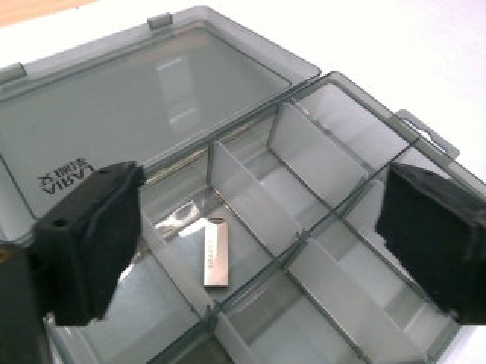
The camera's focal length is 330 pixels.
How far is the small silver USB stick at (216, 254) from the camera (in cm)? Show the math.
Actual size ≈ 3.6 cm
Opposite edges: (216, 219), (216, 285)
Size in pixels = 285 − 219 = 66 px
Distance = focal length × actual size / size in pixels = 330 × 3.6 / 66 = 18.0 cm
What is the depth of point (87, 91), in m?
0.218
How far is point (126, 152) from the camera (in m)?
0.196
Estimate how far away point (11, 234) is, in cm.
14.9
